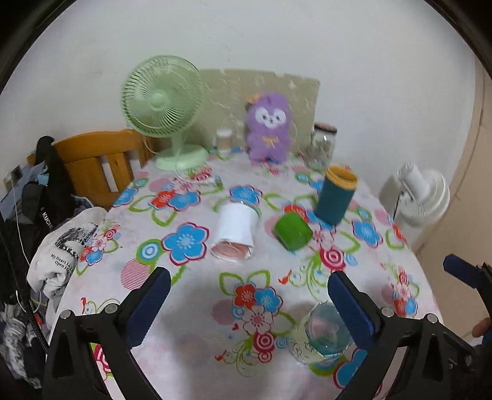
How big is the white-wrapped cup along its longest side? A rough figure will do. Answer: ~92 mm
How wide does the white-wrapped cup measure? A rough figure will do. Answer: ~52 mm
farther from camera: the white-wrapped cup or the purple plush? Answer: the purple plush
